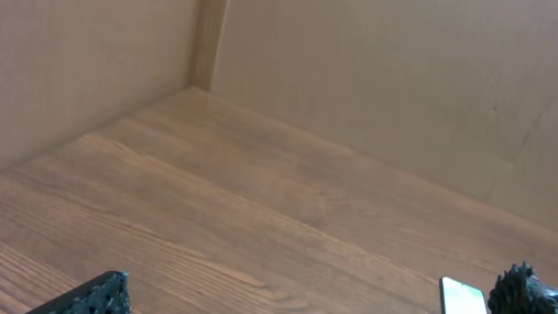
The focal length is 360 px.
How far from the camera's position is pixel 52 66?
61.7cm

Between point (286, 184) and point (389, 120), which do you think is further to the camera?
point (389, 120)

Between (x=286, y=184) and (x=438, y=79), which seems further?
(x=438, y=79)

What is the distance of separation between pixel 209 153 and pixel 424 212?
0.492 m

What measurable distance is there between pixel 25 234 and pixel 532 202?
3.431 feet

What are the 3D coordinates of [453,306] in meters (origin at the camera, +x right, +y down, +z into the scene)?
(0.286, 0.244, 0.558)

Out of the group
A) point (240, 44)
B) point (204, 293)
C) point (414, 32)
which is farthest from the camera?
point (240, 44)

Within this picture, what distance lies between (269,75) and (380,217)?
48.4 centimetres

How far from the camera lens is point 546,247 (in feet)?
2.567

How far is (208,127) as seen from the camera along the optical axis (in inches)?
34.28

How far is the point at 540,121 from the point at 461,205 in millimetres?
262

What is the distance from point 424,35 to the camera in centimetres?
80.6

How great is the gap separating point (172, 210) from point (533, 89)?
2.639 ft

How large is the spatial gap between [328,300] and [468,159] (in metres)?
0.576

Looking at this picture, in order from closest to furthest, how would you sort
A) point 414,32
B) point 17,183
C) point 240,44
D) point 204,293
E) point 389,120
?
point 204,293 < point 17,183 < point 414,32 < point 389,120 < point 240,44

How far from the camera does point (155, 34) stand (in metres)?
0.840

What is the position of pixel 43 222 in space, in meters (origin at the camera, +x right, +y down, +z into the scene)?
(-0.334, 0.093, 0.525)

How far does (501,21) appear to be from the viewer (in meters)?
0.743

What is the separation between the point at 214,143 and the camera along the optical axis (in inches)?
32.03

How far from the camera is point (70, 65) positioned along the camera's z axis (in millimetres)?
652

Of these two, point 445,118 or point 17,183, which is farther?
point 445,118

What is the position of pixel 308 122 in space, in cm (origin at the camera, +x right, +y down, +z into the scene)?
(8.3, -9.3, 98.2)

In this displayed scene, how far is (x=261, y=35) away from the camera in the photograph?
93.9 centimetres
